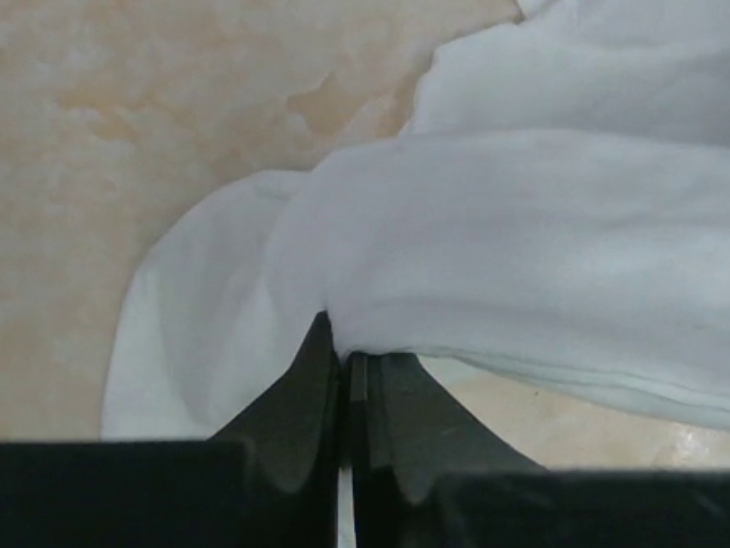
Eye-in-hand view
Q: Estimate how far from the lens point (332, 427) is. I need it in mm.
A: 91 millimeters, roughly.
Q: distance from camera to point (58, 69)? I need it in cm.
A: Somewhere near 37.0 centimeters.
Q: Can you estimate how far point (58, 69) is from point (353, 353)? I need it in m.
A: 0.323 meters or so.
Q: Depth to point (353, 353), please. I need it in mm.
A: It's about 118 millimeters away.
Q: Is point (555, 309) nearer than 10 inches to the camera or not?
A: Yes.
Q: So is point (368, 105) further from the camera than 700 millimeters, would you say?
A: No.
